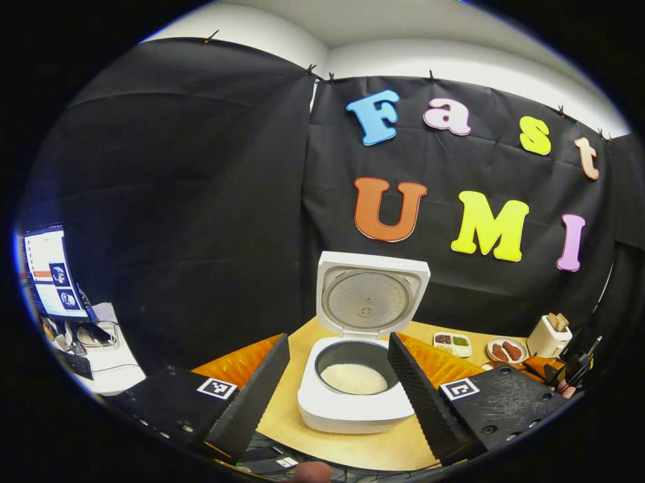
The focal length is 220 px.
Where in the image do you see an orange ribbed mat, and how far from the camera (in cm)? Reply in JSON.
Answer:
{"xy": [240, 362], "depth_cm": 9.9}

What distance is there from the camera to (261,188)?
840mm

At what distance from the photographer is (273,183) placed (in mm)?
873

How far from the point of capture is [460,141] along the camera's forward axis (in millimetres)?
666

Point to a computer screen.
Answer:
[52,275]

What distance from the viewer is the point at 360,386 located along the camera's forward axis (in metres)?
0.373

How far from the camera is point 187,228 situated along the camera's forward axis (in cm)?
66.2

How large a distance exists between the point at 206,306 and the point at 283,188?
661mm

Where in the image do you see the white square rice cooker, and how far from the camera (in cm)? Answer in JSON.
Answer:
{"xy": [355, 402], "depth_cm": 24.6}

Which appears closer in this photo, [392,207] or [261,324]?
[392,207]

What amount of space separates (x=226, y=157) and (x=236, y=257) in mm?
447

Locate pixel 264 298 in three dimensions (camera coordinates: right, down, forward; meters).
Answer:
(-0.274, 0.298, 0.934)

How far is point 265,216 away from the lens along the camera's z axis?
34.58 inches

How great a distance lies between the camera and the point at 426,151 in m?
0.744

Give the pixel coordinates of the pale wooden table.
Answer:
[294,416]

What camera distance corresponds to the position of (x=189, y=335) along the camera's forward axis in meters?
0.686

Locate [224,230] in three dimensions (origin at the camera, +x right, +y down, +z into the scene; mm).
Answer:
(-381, -49, 769)

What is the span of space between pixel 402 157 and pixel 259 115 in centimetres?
65.1

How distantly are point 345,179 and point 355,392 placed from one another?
35.14 inches

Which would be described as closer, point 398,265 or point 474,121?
point 398,265

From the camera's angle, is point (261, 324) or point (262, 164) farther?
point (261, 324)

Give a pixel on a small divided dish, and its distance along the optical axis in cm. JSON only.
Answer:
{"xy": [453, 344], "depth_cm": 54.5}
